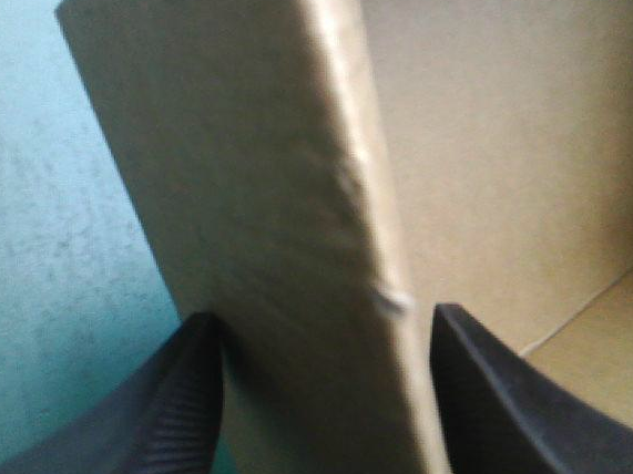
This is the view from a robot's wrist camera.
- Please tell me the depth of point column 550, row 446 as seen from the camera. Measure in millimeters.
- 68 mm
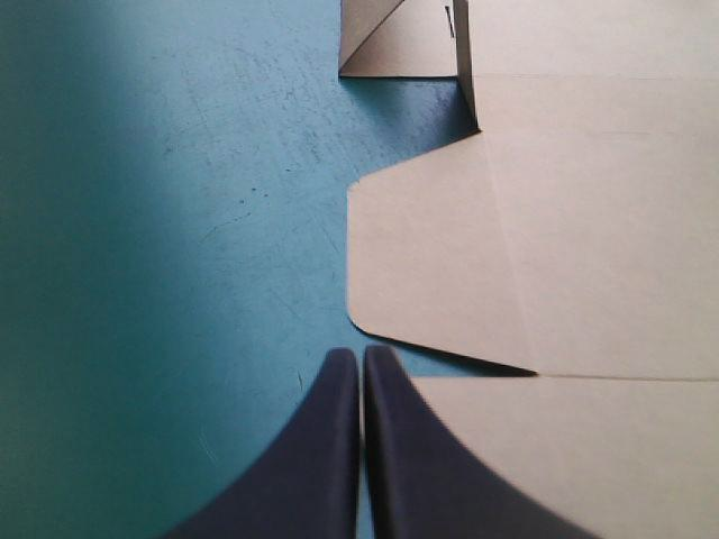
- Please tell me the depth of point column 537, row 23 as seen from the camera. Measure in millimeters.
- 525 mm
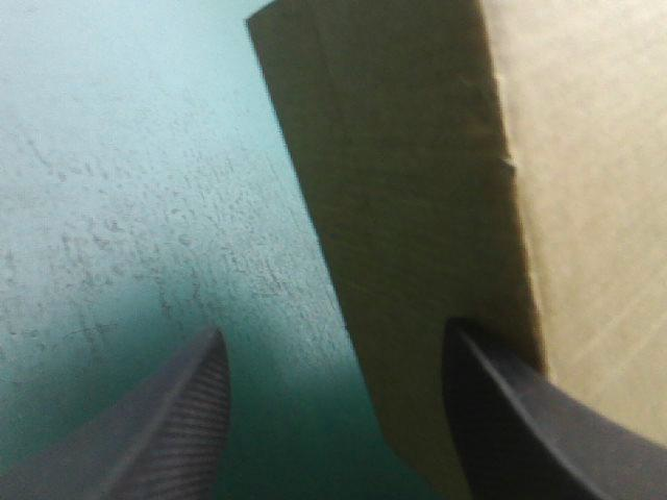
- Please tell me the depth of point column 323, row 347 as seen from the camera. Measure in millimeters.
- 422 mm
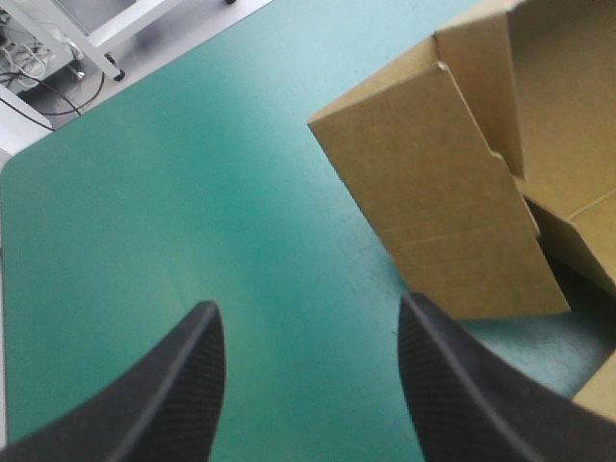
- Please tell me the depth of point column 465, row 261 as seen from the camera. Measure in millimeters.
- 309 mm
